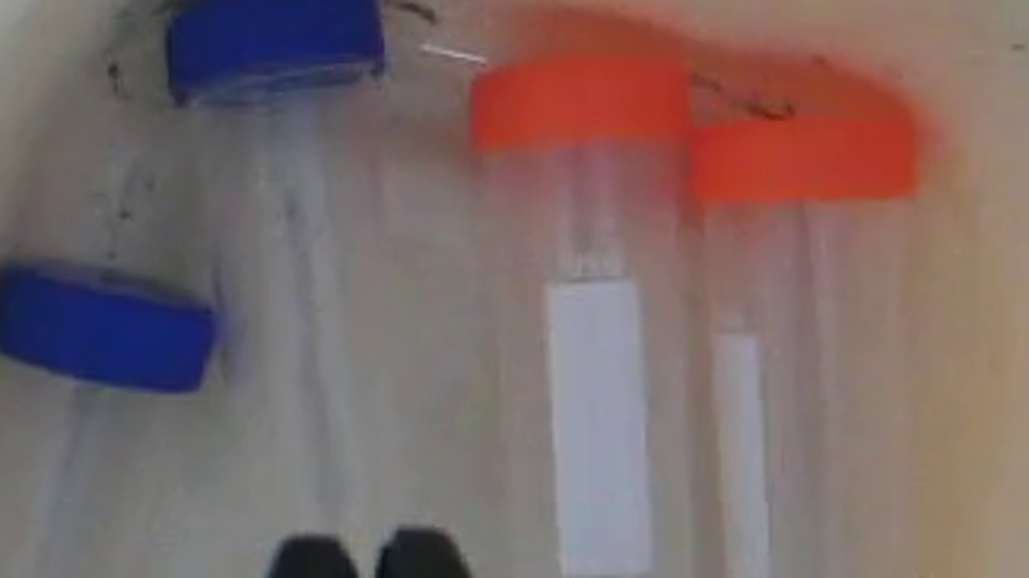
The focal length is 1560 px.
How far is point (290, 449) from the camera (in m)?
0.258
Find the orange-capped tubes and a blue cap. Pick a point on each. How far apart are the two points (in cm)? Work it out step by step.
Orange-capped tubes: pixel (582, 103), depth ≈ 24.0 cm
Blue cap: pixel (274, 36), depth ≈ 23.0 cm
Offset across the image ≈ 4.7 cm
Depth offset = 24.0 − 23.0 = 1.0 cm
Distance = √(offset across the image² + depth offset²) = √(4.7² + 1.0²) = 4.8 cm
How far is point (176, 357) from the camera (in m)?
0.244
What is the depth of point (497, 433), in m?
0.258
